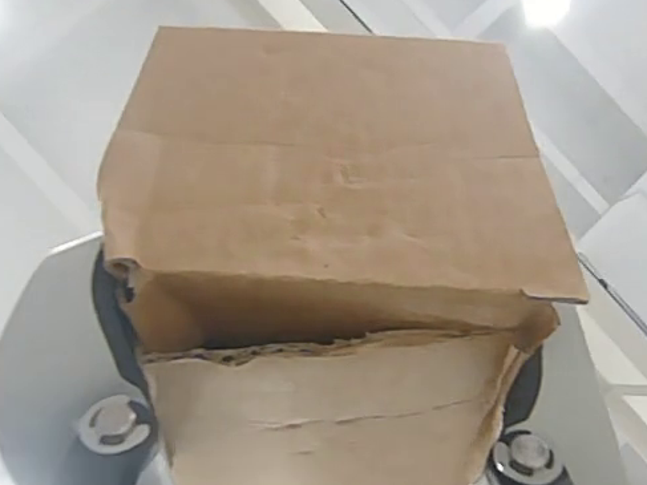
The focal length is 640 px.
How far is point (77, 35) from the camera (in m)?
5.591
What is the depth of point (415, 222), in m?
0.107
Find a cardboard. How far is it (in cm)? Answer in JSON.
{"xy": [335, 234], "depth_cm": 10.4}
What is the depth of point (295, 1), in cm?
527.1
